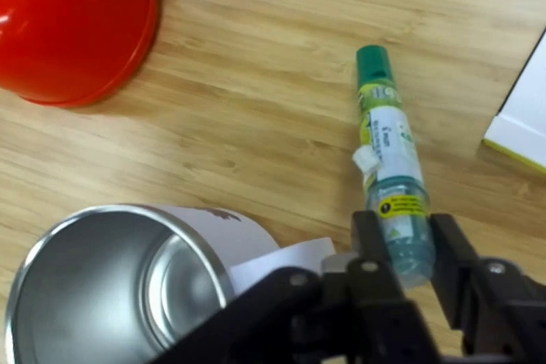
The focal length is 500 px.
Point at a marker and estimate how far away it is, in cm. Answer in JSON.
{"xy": [390, 137], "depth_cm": 19.0}
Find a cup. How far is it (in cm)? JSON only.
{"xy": [80, 320], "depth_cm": 22.4}
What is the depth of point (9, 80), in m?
0.245
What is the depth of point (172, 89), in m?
0.280
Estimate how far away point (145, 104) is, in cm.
28.3
